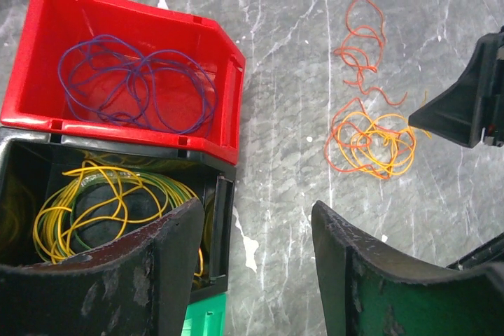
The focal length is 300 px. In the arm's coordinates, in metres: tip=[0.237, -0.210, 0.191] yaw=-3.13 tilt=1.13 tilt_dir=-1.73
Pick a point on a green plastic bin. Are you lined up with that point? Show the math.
Green plastic bin: at (204, 314)
Going straight down, the gripper lands at: (202, 219)
Gap right in the picture ≈ -0.001 m
Gap up in the picture ≈ -0.083 m
Picture right, in the arm's axes = (cos(yaw), sin(yaw)) = (cos(-3.13), sin(-3.13)) = (-1.000, -0.012)
Picture up, in the arm's axes = (-sin(yaw), cos(yaw)) = (0.012, -1.000)
Move = gap right × picture right + gap up × picture up = -0.001 × (-1.000, -0.012) + (-0.083) × (0.012, -1.000) = (0.000, 0.083) m
Target = tip + move = (0.237, -0.210) + (0.000, 0.083) = (0.237, -0.127) m
Distance to move = √(0.000² + 0.083²) = 0.083 m
Lined up (within 0.02 m)? 0.083 ≥ 0.02, so no
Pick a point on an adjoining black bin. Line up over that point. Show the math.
Adjoining black bin: at (35, 155)
Going straight down, the gripper lands at: (202, 219)
Gap right in the picture ≈ -0.141 m
Gap up in the picture ≈ 0.045 m
Picture right, in the arm's axes = (cos(yaw), sin(yaw)) = (cos(-3.13), sin(-3.13)) = (-1.000, -0.012)
Picture up, in the arm's axes = (-sin(yaw), cos(yaw)) = (0.012, -1.000)
Move = gap right × picture right + gap up × picture up = -0.141 × (-1.000, -0.012) + 0.045 × (0.012, -1.000) = (0.142, -0.043) m
Target = tip + move = (0.237, -0.210) + (0.142, -0.043) = (0.379, -0.253) m
Distance to move = √(0.142² + (-0.043)²) = 0.148 m
Lined up before the move (within 0.02 m)? 0.148 ≥ 0.02, so no
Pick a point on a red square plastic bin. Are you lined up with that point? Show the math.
Red square plastic bin: at (64, 22)
Going straight down, the gripper lands at: (202, 219)
Gap right in the picture ≈ -0.132 m
Gap up in the picture ≈ 0.156 m
Picture right, in the arm's axes = (cos(yaw), sin(yaw)) = (cos(-3.13), sin(-3.13)) = (-1.000, -0.012)
Picture up, in the arm's axes = (-sin(yaw), cos(yaw)) = (0.012, -1.000)
Move = gap right × picture right + gap up × picture up = -0.132 × (-1.000, -0.012) + 0.156 × (0.012, -1.000) = (0.134, -0.154) m
Target = tip + move = (0.237, -0.210) + (0.134, -0.154) = (0.371, -0.364) m
Distance to move = √(0.134² + (-0.154)²) = 0.204 m
Lined up (within 0.02 m)? 0.204 ≥ 0.02, so no
